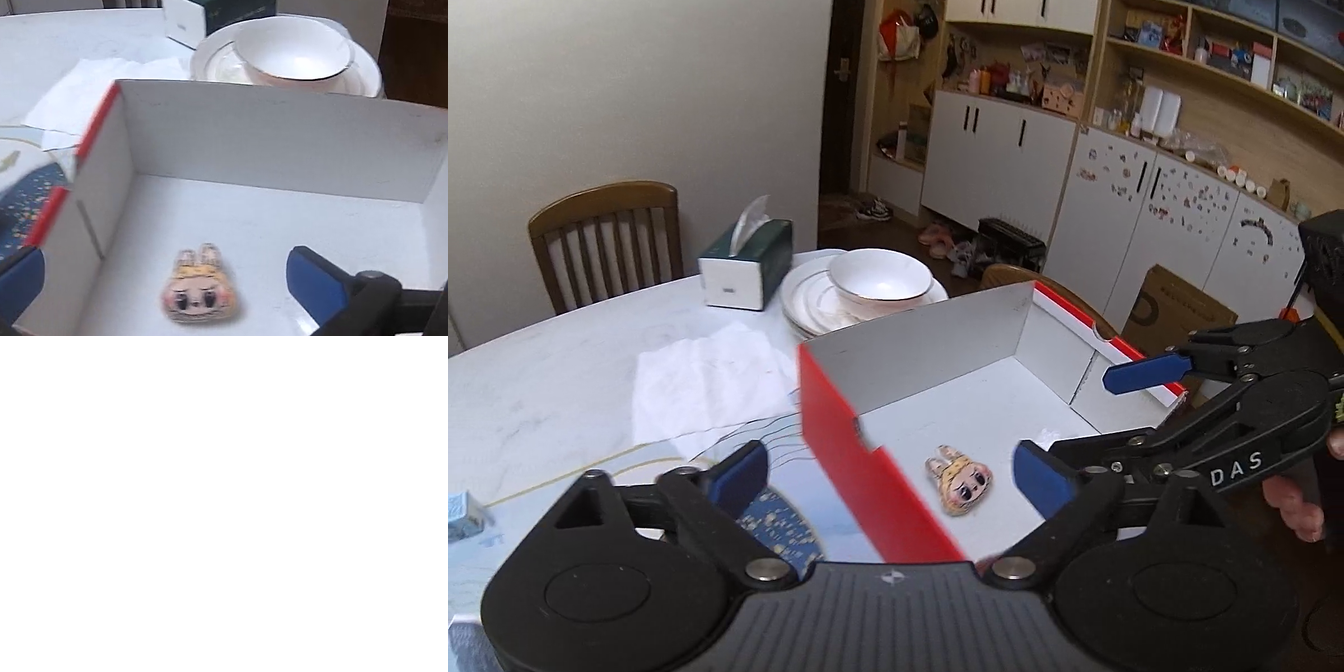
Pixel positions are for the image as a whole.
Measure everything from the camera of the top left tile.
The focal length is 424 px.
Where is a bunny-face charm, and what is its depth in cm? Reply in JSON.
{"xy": [202, 290], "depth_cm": 27.6}
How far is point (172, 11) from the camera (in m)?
0.545
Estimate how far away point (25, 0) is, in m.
1.375
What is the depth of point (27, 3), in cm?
138.1
